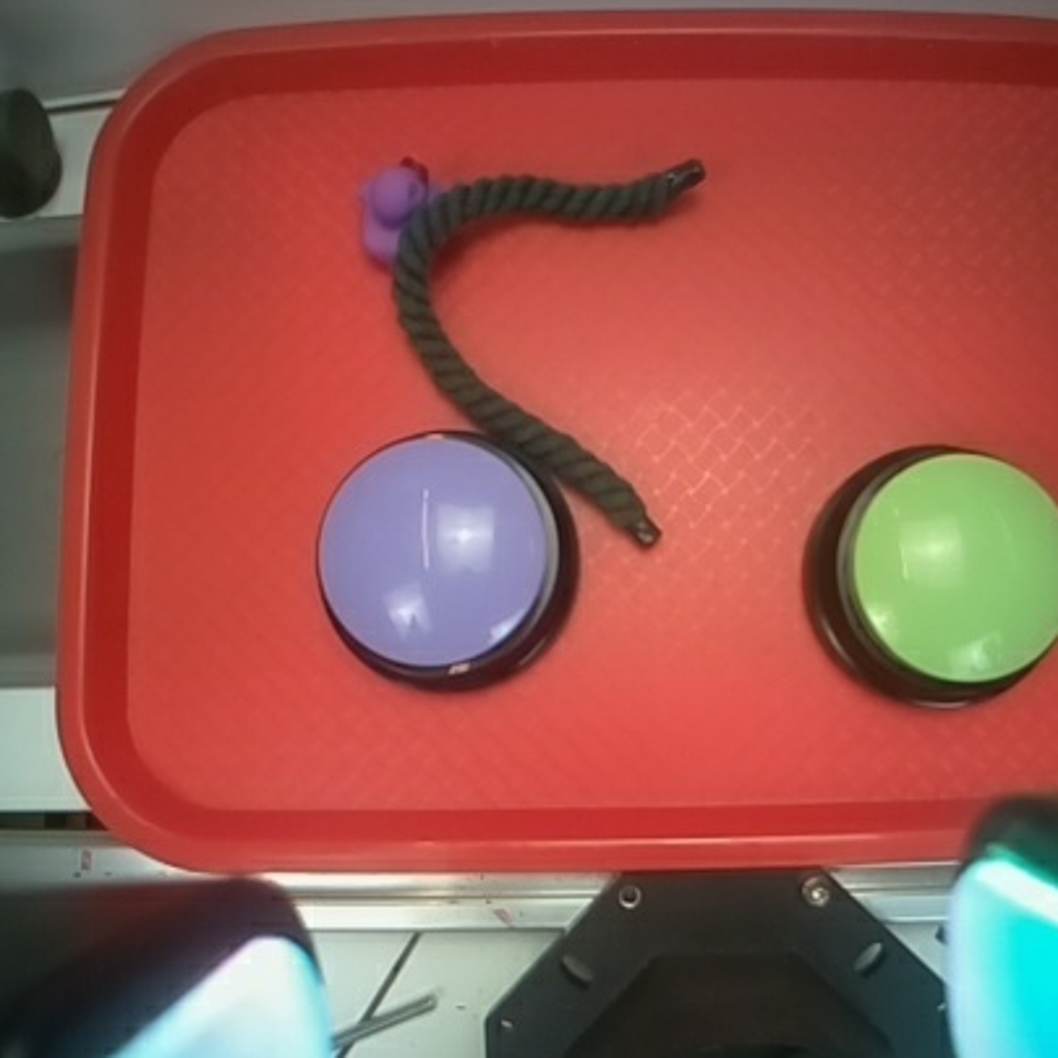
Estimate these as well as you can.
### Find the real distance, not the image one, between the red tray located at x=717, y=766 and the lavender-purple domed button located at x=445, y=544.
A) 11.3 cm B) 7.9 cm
A

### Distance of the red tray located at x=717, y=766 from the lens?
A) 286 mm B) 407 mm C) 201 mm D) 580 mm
A

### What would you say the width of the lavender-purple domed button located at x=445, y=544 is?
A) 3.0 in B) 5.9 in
A

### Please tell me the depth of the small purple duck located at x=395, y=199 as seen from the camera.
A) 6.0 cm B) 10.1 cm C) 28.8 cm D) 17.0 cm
C

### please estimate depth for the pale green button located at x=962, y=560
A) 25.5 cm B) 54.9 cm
A

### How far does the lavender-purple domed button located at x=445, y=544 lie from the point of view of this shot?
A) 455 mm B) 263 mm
B

